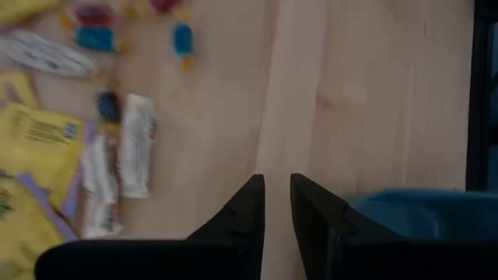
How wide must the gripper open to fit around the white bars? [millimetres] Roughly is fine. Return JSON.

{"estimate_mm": 24}

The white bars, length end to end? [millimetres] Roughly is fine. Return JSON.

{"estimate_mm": 84}

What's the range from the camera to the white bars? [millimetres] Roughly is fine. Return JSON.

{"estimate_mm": 202}

